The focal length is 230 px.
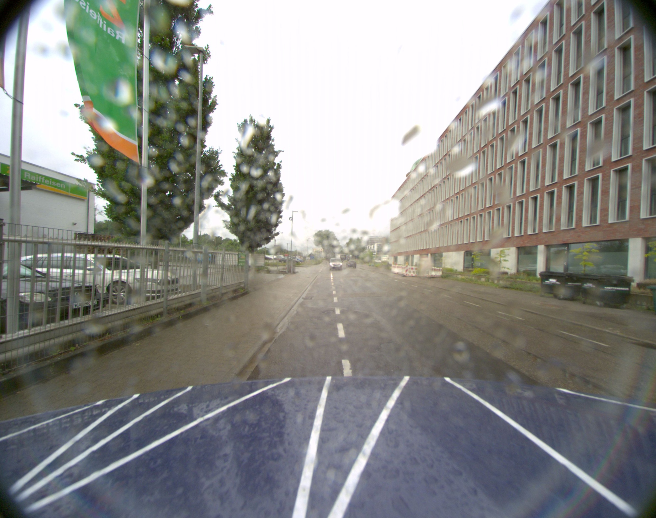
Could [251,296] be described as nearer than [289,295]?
Yes

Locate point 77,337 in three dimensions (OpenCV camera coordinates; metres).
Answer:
(-3.71, 1.11, 3.39)

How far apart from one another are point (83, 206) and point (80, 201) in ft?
1.59

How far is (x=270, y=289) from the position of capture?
11.7m

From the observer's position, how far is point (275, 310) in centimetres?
757

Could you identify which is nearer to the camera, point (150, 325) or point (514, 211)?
point (150, 325)

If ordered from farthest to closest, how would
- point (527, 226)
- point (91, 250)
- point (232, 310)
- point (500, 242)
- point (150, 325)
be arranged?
point (500, 242) → point (527, 226) → point (232, 310) → point (150, 325) → point (91, 250)

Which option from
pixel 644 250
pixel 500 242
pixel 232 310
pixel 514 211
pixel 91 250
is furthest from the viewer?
pixel 500 242

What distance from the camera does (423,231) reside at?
140ft

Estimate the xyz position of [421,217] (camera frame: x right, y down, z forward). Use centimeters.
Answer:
(1763, -840, 4424)

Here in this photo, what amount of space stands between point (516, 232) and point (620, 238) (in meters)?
7.46

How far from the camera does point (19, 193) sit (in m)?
17.8

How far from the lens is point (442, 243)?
34.2m

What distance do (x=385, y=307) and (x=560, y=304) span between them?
9361 millimetres

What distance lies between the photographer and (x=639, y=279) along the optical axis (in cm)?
1139

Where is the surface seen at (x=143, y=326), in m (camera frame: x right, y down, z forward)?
(-3.70, 1.30, 4.58)

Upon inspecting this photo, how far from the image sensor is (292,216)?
23.7 meters

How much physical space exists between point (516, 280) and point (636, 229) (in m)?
6.01

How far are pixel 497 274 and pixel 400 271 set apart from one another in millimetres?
10481

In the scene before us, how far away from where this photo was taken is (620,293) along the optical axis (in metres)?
8.90

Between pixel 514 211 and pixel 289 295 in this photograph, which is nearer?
pixel 289 295

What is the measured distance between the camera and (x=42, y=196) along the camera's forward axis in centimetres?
1915

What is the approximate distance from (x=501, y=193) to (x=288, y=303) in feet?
77.6
